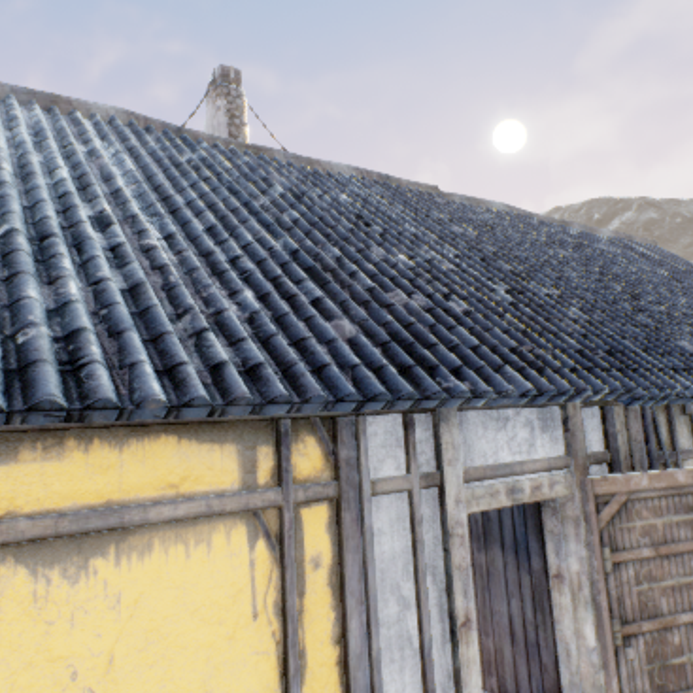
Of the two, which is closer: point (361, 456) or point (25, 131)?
point (361, 456)

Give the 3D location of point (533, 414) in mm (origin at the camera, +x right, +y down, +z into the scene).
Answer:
(1388, 488, 4639)

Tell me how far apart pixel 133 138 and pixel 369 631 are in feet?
14.7

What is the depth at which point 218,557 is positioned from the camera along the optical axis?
3052mm

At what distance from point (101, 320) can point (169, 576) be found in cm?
125

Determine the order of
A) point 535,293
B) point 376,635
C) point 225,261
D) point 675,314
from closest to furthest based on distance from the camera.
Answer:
point 376,635
point 225,261
point 535,293
point 675,314

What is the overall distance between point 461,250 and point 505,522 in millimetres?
2689

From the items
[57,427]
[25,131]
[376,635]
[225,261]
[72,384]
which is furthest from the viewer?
[25,131]

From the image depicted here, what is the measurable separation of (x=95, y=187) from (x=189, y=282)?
1247 mm

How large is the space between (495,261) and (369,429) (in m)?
3.13

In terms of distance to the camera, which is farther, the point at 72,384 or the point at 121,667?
the point at 121,667

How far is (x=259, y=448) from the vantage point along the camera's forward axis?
326cm

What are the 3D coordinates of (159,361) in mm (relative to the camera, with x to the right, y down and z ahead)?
(-811, 57, 2589)

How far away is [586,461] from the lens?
484cm

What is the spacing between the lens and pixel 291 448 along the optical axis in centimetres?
337

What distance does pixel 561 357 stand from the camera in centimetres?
428

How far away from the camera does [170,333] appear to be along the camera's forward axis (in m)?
2.71

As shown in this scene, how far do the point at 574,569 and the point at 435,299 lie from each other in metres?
2.27

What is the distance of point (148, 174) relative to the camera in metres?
4.69

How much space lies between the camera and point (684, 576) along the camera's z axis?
4.90 metres

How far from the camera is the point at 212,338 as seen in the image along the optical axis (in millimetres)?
2792

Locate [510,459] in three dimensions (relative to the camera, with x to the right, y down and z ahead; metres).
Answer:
(1.16, 0.78, 4.42)

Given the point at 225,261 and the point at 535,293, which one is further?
the point at 535,293
